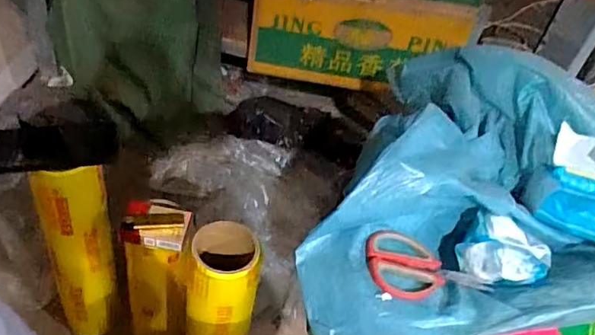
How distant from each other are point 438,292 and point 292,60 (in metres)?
0.66

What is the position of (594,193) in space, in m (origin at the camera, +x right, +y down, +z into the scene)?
(0.355, 0.033, 0.696)

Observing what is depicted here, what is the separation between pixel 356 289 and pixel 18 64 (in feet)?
3.34

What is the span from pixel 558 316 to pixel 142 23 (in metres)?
0.86

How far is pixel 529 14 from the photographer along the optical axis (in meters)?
1.26

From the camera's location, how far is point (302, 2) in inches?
40.86

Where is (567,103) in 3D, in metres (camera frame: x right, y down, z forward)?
(0.365, -0.086, 0.788)

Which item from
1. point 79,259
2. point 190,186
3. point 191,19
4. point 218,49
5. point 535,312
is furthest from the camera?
point 218,49

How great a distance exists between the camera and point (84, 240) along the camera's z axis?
722 mm

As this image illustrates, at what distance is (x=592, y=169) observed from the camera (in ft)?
2.47

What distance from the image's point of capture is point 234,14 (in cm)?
120.6

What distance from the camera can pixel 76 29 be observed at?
1.12 metres

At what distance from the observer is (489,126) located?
812 millimetres

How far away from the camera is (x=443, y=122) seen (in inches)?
24.48

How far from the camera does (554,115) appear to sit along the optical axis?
793mm

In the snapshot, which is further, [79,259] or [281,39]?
[281,39]

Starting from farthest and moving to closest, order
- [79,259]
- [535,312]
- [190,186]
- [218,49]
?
[218,49] → [190,186] → [79,259] → [535,312]

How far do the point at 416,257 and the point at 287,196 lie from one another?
48.4 cm

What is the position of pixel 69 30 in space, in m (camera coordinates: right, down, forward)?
(-0.489, -0.294, 1.126)

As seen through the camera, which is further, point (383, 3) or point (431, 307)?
point (383, 3)

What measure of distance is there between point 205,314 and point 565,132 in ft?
1.70

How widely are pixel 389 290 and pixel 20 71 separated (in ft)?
3.40
